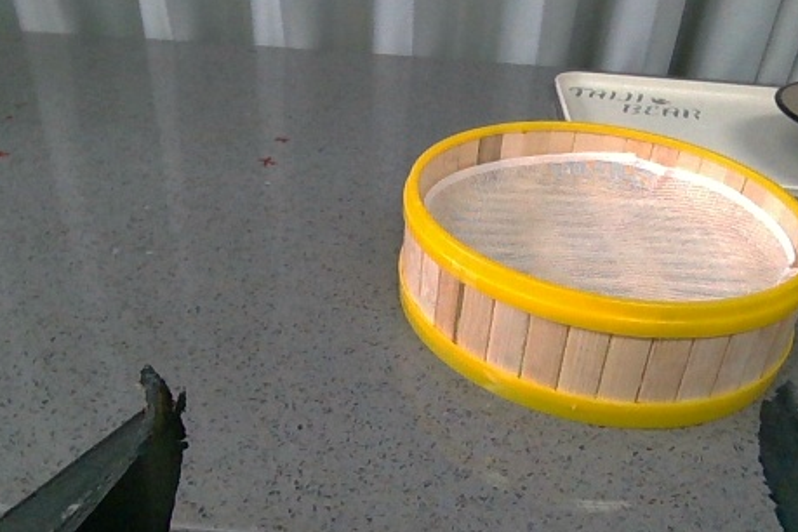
By how much should the gripper move forward to bring its tips level with the yellow-rimmed wooden steamer basket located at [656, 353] in inches? Roughly is fine. Answer in JSON.
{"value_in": 6}
Left or right of the gripper: the yellow-rimmed wooden steamer basket? Answer in JSON.
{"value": "right"}
